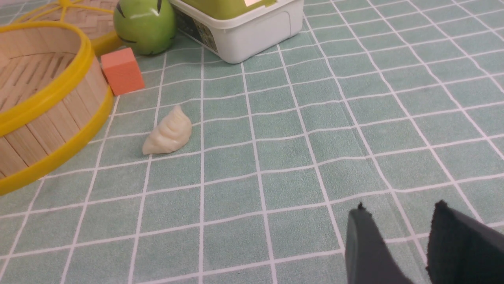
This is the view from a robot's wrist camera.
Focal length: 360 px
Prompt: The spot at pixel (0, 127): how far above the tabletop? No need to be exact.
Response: approximately 6 centimeters

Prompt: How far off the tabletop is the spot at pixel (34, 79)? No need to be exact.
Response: approximately 3 centimeters

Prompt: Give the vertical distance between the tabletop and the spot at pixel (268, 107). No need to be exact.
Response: approximately 0 centimeters

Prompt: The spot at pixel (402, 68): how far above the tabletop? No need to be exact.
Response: approximately 0 centimeters

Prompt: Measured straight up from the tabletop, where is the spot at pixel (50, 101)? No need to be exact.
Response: approximately 6 centimeters

